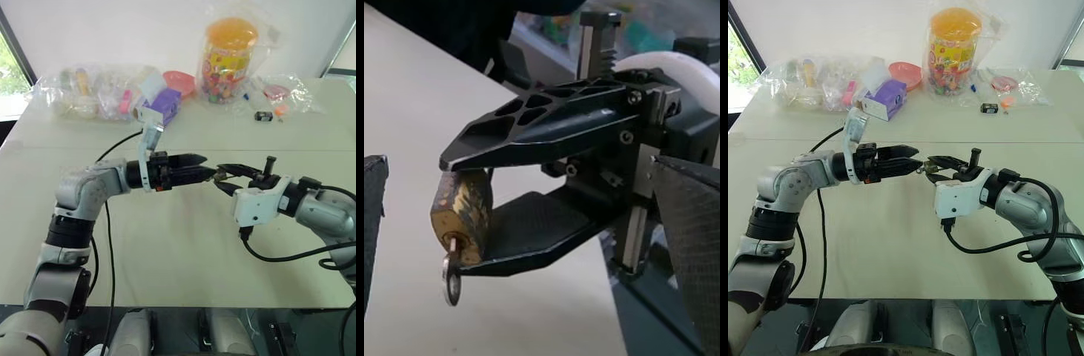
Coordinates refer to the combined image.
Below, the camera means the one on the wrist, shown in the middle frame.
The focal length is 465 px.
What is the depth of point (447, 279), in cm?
12.0
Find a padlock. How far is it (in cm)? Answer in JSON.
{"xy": [463, 209], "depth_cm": 11.6}
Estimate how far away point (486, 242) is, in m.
0.13
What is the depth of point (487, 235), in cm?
13.0
